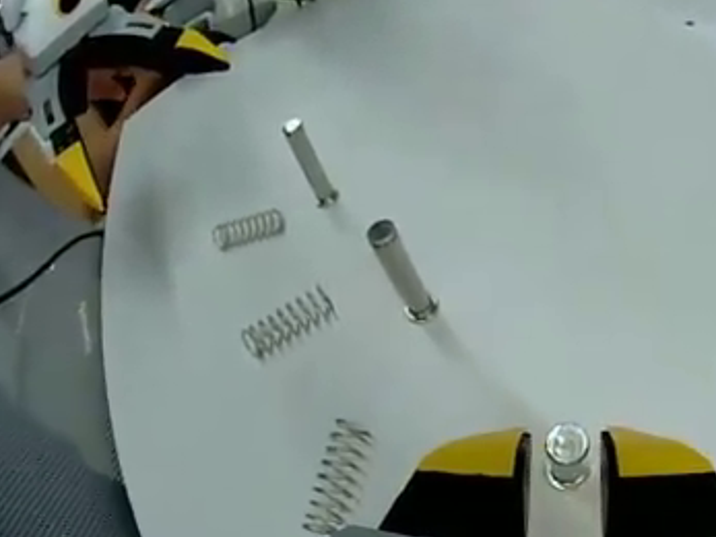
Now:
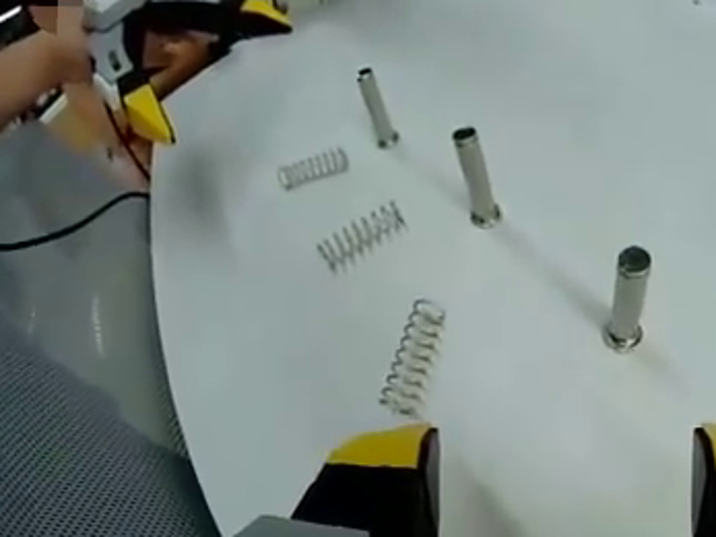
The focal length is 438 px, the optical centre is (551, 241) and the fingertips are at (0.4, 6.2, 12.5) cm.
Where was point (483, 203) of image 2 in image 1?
[415, 299]
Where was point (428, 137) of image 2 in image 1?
[370, 195]
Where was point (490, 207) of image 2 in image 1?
[424, 302]
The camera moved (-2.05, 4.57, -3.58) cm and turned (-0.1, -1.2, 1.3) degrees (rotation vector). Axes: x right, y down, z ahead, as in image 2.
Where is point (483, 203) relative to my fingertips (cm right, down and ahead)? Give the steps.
Match in image 1: (415, 299)
Lens distortion: small
Without the rotation = (415, 299) rotated by (0.1, 1.2, -1.3) degrees = (426, 301)
Disparity in y = 301 - 203 = 98 px
Pixels from centre = 301 - 241 = 60 px
Depth = (focal length * move down - pixels from centre * move ahead) / disparity = (438 * 4.57 - 60 * (-3.58)) / 98 = (2001.66 - (-214.8)) / 98 = 2216.46 / 98 = 22.6 cm
Right of the camera = (x - centre x) * depth / focal length = (483 - 551) * 22.6 / 438 = -3.5 cm
Down from the camera = (y - centre y) * depth / focal length = (203 - 241) * 22.6 / 438 = -2.0 cm
From the fingertips = (right, down, depth) - fingertips = (-3.5, -2.0, 22.6) - (0.4, 6.2, 12.5) = (-3.9, -8.2, 10.1) cm
Is that point where the fingertips would close? no
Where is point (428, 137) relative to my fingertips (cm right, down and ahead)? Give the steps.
Match in image 1: (370, 195)
Lens distortion: small
Without the rotation = (370, 195) rotated by (0.1, 1.2, -1.3) degrees = (380, 199)
Disparity in y = 199 - 137 = 62 px
Pixels from centre = 199 - 241 = -42 px
Depth = (focal length * move down - pixels from centre * move ahead) / disparity = (438 * 4.57 - (-42) * (-3.58)) / 62 = (2001.66 - 150.36) / 62 = 1851.3 / 62 = 29.9 cm
Right of the camera: about -8.8 cm
Down from the camera: about -7.5 cm
From the fingertips = (right, down, depth) - fingertips = (-8.8, -7.5, 29.9) - (0.4, 6.2, 12.5) = (-9.2, -13.7, 17.4) cm
Is that point where the fingertips would close? no
